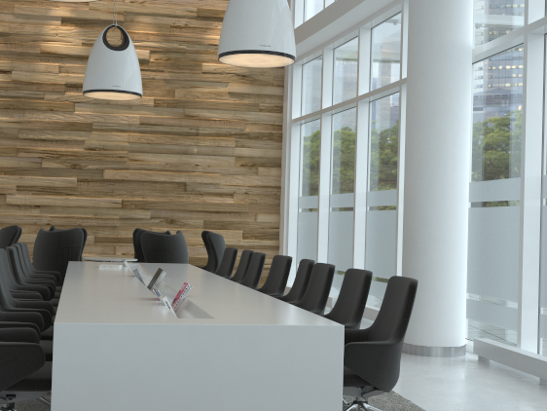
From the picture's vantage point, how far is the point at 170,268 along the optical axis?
973 cm

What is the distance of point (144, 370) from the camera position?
14.2 feet

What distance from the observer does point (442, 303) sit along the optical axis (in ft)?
28.4

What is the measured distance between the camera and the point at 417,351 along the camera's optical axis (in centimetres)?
872

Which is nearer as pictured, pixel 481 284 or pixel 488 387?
pixel 488 387

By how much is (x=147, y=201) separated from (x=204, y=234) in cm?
271

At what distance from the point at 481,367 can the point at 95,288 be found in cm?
374

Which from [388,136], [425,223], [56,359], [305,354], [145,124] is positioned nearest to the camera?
[56,359]

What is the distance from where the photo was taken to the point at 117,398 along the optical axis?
4.30 metres

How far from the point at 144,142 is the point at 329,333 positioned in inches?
449

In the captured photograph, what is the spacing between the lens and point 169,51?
15.6 m

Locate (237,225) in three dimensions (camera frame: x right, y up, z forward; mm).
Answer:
(-655, -366, 15834)

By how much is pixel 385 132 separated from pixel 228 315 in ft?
25.0

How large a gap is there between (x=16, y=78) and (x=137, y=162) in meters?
2.59

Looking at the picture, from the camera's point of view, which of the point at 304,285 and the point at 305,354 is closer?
the point at 305,354

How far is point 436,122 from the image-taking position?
28.6 feet

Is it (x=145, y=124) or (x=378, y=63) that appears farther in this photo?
(x=145, y=124)

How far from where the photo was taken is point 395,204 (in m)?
11.7

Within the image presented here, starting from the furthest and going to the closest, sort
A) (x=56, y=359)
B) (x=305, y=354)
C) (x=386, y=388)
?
1. (x=386, y=388)
2. (x=305, y=354)
3. (x=56, y=359)

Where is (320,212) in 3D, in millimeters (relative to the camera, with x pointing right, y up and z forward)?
(773, -120, 14229)

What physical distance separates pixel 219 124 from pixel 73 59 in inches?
112

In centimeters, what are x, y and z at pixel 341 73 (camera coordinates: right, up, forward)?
(109, 212, 1395)

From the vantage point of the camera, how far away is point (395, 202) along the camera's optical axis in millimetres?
11690
